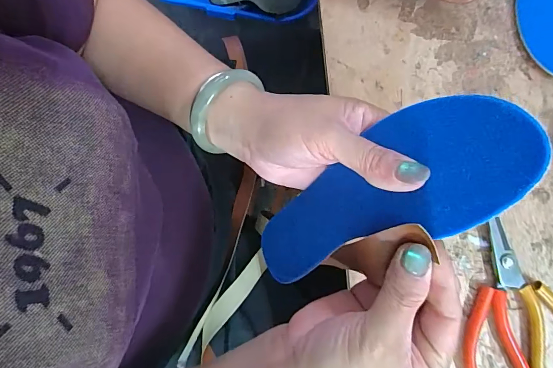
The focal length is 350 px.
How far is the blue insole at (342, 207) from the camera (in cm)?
22.5
